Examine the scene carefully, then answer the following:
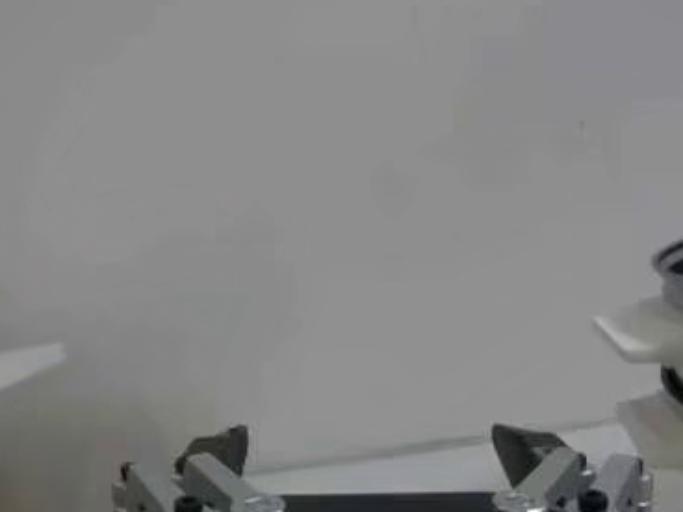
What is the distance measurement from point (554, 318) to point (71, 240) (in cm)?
57.1

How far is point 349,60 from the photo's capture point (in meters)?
0.67

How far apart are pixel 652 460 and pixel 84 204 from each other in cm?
65.1

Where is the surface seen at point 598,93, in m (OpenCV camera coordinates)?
(0.263, -0.165, 0.640)

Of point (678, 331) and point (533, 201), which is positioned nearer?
point (678, 331)

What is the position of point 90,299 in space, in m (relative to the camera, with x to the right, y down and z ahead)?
(-0.308, 0.054, 0.743)

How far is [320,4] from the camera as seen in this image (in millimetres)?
672

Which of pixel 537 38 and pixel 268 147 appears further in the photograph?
pixel 268 147

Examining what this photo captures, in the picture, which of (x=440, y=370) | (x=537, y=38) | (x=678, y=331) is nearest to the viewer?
(x=678, y=331)

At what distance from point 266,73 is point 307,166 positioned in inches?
4.34

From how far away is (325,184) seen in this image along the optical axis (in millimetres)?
690

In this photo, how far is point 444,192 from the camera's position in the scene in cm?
67.3

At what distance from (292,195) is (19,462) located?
50.9cm

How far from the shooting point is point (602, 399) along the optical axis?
2.195 ft

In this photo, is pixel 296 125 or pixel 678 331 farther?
pixel 296 125

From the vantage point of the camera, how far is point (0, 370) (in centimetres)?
57.5

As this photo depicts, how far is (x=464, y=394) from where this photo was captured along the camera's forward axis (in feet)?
2.27

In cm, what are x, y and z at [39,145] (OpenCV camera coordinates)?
(-36.0, -13.1, 73.4)

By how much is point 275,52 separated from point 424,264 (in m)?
0.28

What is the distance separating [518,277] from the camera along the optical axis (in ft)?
2.20

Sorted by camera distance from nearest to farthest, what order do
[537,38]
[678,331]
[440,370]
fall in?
[678,331], [537,38], [440,370]

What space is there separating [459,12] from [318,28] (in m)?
0.15

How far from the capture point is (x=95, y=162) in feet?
2.38
